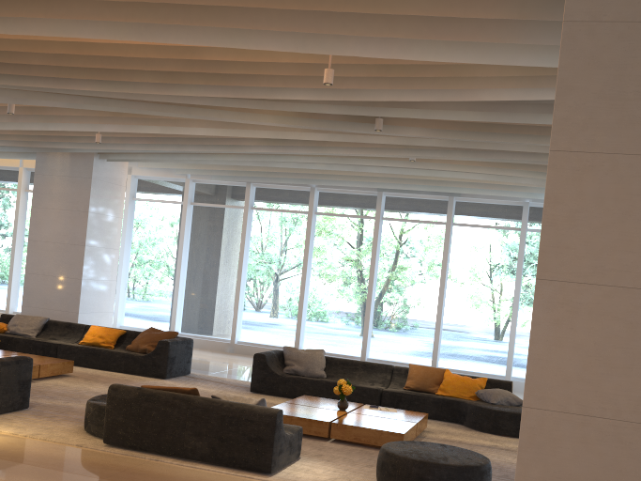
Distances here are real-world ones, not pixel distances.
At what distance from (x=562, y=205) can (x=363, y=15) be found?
9.25 feet

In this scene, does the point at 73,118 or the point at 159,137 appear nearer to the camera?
the point at 73,118

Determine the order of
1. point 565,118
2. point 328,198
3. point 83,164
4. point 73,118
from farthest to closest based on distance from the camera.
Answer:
1. point 328,198
2. point 83,164
3. point 73,118
4. point 565,118

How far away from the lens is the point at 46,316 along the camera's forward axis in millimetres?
15402

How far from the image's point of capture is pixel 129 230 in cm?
1790

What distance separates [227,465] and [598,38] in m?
4.78

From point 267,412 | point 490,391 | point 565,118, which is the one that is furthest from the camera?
point 490,391

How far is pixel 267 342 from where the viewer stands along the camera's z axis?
16.9 metres

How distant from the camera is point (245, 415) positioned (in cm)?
715

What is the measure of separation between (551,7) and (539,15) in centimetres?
10

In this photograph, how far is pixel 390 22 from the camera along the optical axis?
6.26m

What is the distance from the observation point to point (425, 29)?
20.4ft

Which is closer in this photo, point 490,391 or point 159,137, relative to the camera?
point 490,391

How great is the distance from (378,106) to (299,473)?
3852 mm

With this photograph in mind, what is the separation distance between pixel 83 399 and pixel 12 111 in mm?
4040

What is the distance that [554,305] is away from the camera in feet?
13.2

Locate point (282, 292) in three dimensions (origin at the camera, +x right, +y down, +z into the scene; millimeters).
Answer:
(-787, 1066, 16932)

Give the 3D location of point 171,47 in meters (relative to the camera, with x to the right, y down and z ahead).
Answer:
(-1.47, -1.89, 8.25)

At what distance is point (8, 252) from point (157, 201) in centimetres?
394

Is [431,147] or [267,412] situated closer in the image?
[267,412]

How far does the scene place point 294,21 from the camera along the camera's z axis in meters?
6.34

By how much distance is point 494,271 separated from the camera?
15.8 metres

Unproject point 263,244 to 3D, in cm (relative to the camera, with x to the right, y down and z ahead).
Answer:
(-118, 9, 1713)
